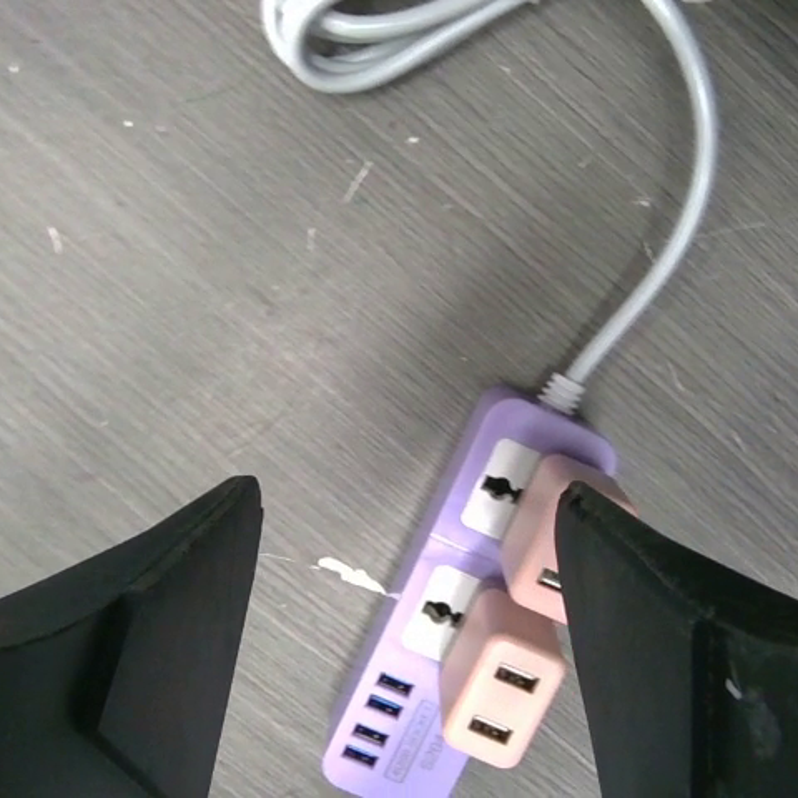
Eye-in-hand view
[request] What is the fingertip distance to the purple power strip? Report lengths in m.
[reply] 0.157
